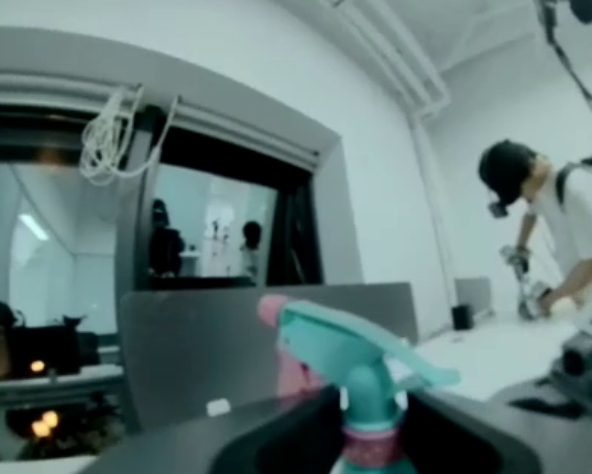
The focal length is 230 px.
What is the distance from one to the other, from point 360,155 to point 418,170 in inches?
35.31

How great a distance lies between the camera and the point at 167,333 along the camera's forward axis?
354 millimetres

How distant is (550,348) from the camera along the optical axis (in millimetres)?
280

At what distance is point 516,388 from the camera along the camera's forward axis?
0.284 feet

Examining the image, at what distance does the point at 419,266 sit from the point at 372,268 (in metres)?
0.528

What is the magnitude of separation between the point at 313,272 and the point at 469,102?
2358 mm

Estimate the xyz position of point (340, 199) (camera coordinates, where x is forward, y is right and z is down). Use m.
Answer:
(1.040, 0.197, -0.173)

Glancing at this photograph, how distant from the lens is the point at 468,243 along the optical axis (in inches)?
65.45

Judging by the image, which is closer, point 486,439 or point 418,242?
point 486,439

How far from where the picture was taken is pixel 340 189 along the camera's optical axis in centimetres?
104.9

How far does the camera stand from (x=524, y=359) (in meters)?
0.294

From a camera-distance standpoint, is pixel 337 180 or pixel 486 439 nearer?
pixel 486 439

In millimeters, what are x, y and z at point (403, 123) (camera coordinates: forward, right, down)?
(1874, 902, -1077)

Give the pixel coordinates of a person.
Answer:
(559, 230)

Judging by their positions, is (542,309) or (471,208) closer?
(542,309)

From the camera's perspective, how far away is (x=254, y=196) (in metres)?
1.405

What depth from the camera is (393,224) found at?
1.179m

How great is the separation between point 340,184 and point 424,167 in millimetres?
1197
